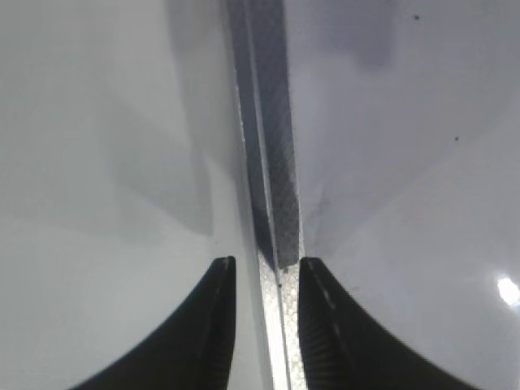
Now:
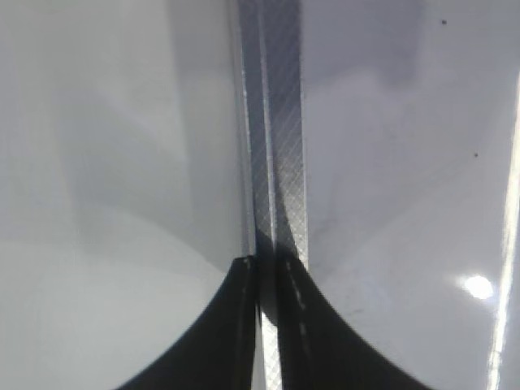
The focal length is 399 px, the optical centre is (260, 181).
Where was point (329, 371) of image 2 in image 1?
on the gripper
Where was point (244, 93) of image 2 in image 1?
[236, 88]
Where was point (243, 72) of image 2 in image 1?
[235, 70]
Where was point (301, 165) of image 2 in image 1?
[291, 151]
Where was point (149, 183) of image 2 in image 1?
[158, 173]
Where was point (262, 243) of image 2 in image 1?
[260, 224]
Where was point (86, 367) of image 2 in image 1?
[106, 343]
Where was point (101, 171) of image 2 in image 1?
[117, 162]
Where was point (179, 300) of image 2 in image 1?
[188, 280]
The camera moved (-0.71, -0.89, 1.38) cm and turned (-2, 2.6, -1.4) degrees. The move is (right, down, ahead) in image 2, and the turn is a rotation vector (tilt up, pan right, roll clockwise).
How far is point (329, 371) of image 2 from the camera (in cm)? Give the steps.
Match in image 1: it moves with the camera, so can't triangulate
Estimated depth ≈ 6.5 cm
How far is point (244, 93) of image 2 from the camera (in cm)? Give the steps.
Match in image 1: (236, 88)
Lens distortion: small
Without the rotation = (236, 88) rotated by (2, -2.6, 1.4) degrees = (220, 72)
Parallax in x = 220 - 244 = -24 px
Pixels from centre = 220 - 260 = -40 px
Depth = (focal length * move right - pixels from centre * move ahead) / parallax = (399 * (-0.71) - (-40) * 1.38) / (-24) = (-283.29 - (-55.2)) / (-24) = -228.09 / (-24) = 9.5 cm
